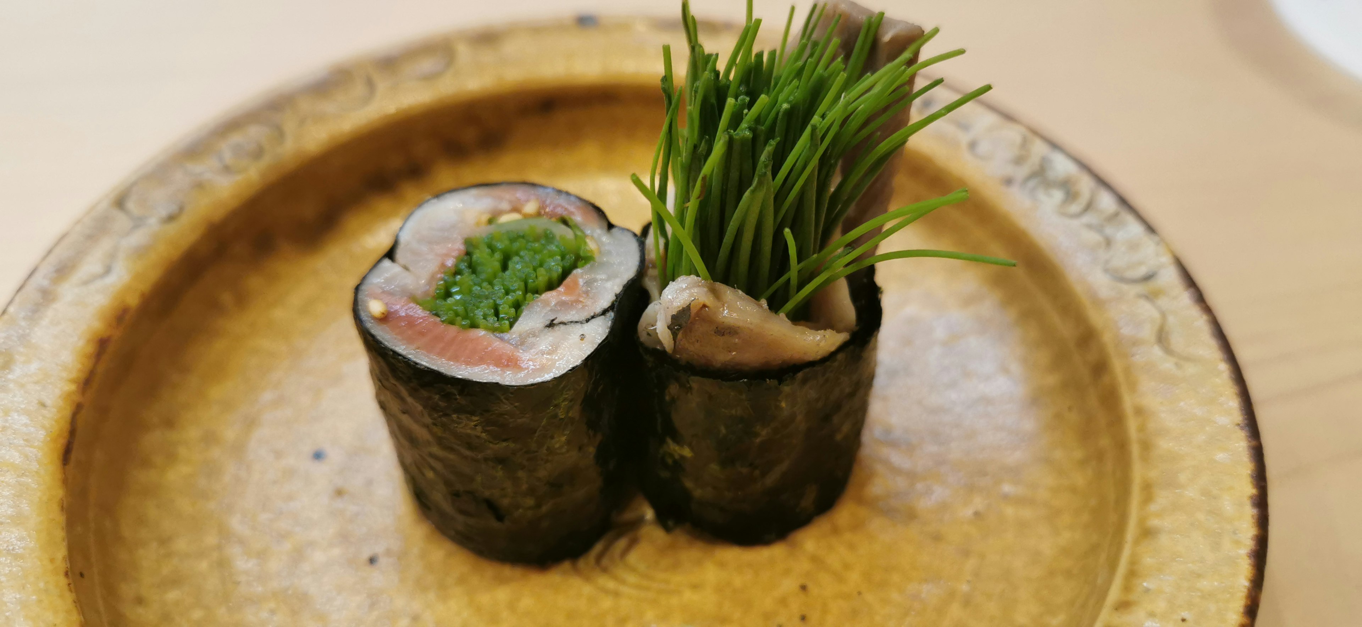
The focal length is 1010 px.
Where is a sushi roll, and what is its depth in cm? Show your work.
Location: (504, 365)
Edges: (493, 186), (520, 562)
Apparent span = sqrt((520 - 493)**2 + (562 - 186)**2) = 377 px
Real span ~ 4.7 cm
Depth = focal length * real span / apparent span = 1010 * 4.7 / 377 = 12.6 cm
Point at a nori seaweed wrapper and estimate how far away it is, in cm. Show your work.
Location: (511, 446)
Edges: (388, 432), (623, 451)
Apparent span = sqrt((623 - 388)**2 + (451 - 432)**2) = 236 px
Real span ~ 3.0 cm
Depth = focal length * real span / apparent span = 1010 * 3.0 / 236 = 12.8 cm
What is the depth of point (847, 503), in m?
0.148
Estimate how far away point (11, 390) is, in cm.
13.3
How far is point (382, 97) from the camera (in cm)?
17.8
